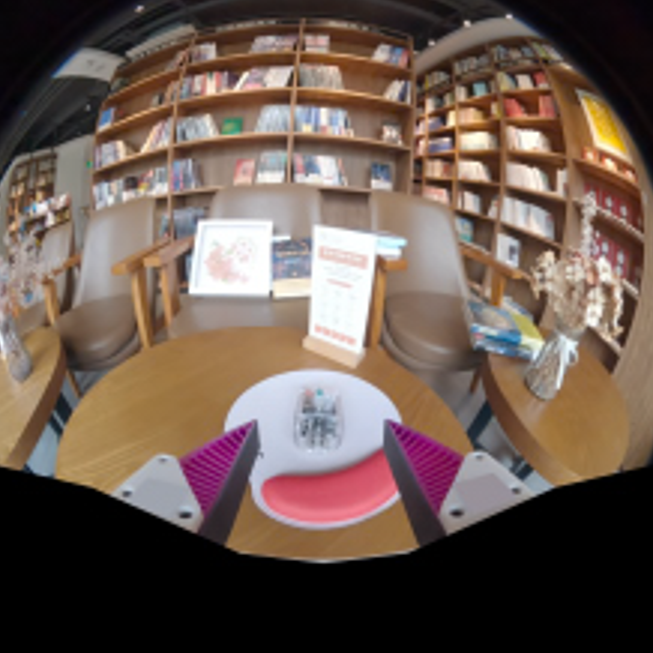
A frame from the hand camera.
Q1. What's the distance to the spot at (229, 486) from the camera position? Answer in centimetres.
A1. Roughly 8.9cm from the viewpoint.

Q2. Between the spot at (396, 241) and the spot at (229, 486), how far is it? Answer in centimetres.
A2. approx 73.2cm

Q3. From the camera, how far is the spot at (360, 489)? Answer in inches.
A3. Depth: 9.1in.

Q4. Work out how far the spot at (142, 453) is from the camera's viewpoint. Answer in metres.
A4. It's about 0.239m away.

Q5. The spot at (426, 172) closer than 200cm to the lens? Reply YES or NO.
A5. NO.

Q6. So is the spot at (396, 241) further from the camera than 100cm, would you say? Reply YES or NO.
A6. NO.

